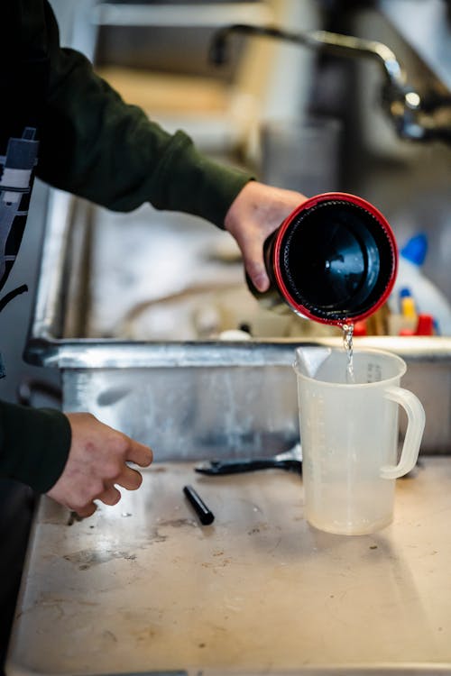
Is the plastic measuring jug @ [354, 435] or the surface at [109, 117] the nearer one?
The plastic measuring jug @ [354, 435].
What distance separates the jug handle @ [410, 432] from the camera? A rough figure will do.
4ft.
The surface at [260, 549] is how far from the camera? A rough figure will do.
4ft.
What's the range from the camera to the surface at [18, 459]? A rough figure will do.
4ft.
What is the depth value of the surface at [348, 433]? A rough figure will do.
4ft.
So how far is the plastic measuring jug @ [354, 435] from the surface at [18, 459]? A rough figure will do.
1ft.
